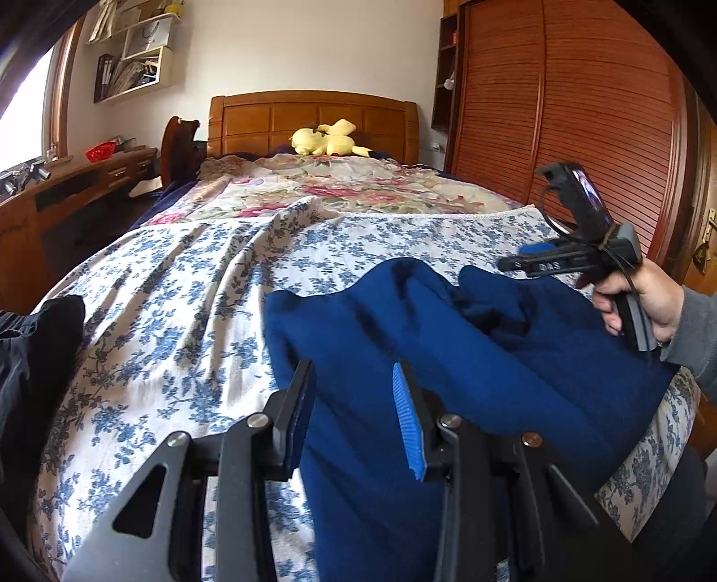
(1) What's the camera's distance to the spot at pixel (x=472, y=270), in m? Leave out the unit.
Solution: 0.414
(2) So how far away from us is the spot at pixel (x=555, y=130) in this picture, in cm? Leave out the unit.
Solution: 78.9
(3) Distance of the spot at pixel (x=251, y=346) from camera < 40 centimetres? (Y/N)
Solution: Y.
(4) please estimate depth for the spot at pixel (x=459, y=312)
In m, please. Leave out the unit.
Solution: 0.284
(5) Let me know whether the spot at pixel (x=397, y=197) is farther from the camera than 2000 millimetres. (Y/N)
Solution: N.
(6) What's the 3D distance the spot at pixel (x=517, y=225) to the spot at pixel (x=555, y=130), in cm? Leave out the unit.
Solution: 61.4
